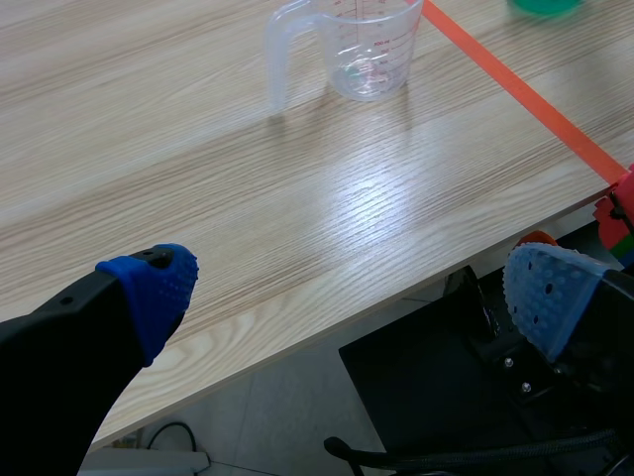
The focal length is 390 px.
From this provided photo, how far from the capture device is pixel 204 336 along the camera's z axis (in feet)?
0.866

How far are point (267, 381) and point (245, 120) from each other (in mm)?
756

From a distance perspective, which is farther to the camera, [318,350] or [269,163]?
[318,350]

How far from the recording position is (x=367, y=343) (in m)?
0.486

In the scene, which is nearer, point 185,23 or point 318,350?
point 185,23

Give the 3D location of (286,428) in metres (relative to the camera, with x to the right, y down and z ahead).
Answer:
(-0.078, 0.427, 0.906)

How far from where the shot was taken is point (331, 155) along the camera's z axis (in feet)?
1.075

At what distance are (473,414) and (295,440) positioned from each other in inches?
22.66

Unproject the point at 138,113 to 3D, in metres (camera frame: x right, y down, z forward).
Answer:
(-0.176, -0.129, 0.375)

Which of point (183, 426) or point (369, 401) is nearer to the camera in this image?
point (369, 401)

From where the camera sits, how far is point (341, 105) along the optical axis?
35.4 centimetres

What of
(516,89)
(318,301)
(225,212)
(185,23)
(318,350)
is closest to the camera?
(318,301)

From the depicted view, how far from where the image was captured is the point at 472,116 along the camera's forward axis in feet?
1.093

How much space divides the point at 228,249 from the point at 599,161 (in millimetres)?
296

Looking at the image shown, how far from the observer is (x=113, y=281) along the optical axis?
0.079 metres

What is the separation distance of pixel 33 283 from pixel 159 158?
14.1cm

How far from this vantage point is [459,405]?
17.32 inches

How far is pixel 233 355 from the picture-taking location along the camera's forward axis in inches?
10.09

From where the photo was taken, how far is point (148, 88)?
0.392 metres

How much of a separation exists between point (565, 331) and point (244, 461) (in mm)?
951

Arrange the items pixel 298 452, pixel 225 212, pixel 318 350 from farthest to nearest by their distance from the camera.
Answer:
pixel 318 350, pixel 298 452, pixel 225 212

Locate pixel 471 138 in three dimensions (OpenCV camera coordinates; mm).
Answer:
(125, -89, 322)
